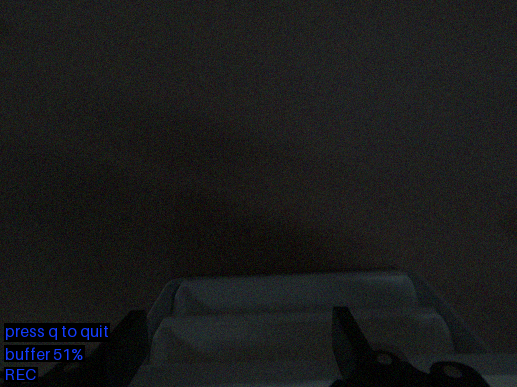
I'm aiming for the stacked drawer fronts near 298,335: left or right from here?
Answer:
right
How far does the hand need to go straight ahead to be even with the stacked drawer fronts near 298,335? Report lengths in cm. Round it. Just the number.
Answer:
11
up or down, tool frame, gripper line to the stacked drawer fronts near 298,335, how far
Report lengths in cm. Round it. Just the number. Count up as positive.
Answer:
-7
